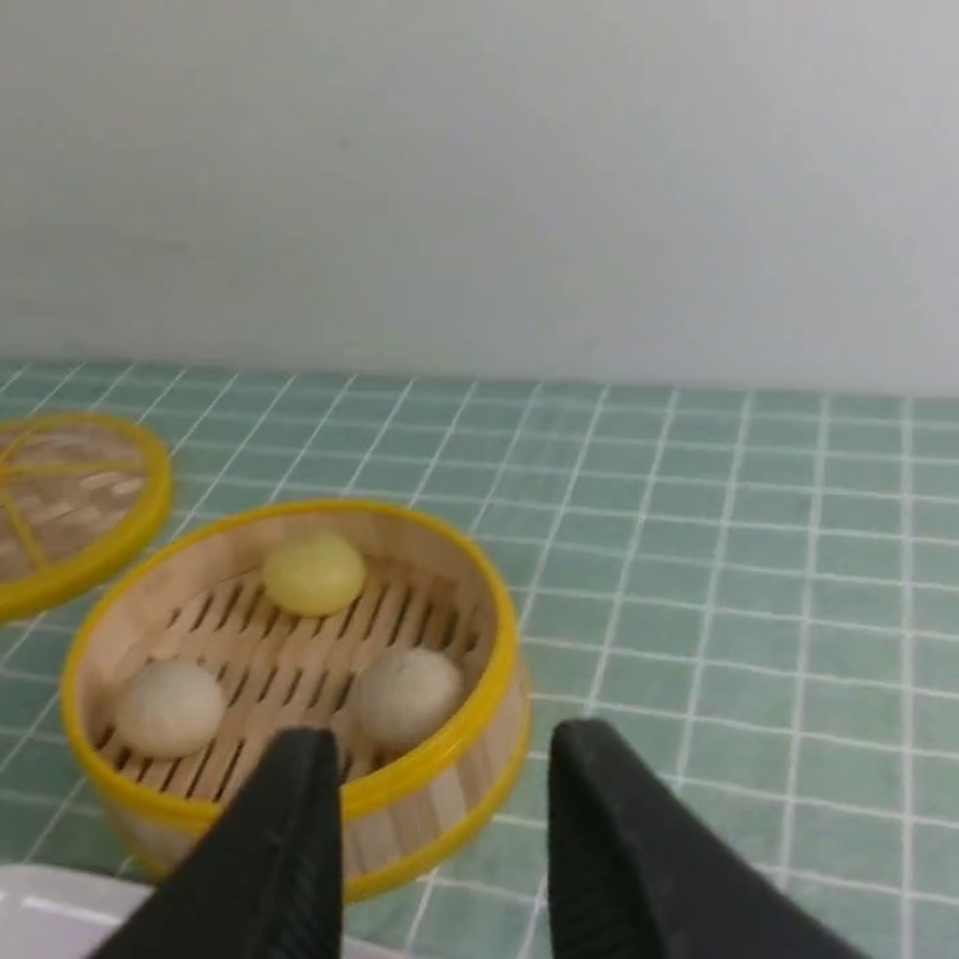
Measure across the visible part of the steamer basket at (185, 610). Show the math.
True span ≈ 20.2 cm
Edges: (80, 761), (516, 652)
Apparent span = √((516 − 80)² + (761 − 652)²) = 449 px
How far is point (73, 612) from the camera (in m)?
0.743
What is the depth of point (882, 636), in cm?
61.3
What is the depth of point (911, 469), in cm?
72.0
